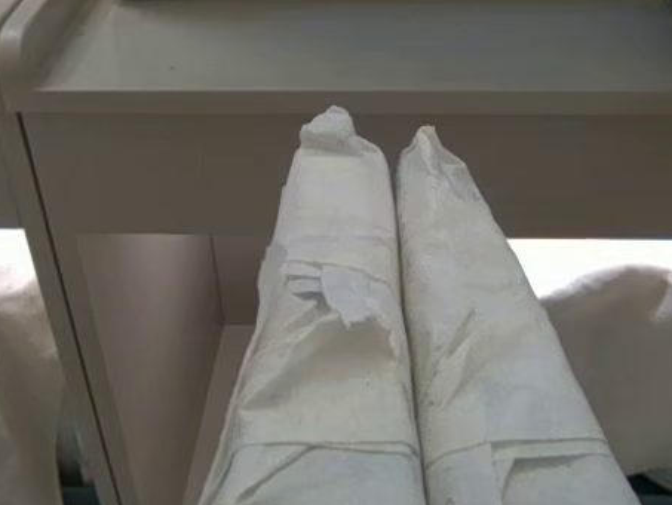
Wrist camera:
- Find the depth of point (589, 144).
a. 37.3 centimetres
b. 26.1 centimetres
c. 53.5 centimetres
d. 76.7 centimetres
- c
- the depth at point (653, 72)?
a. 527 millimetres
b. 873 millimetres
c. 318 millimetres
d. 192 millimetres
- a
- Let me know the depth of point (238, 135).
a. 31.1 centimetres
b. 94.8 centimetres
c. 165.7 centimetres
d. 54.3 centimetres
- d
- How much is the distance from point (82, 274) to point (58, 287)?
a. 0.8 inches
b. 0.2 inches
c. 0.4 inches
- a
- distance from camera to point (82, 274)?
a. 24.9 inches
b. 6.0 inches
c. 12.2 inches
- a
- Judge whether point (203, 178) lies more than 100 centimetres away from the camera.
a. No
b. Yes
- a
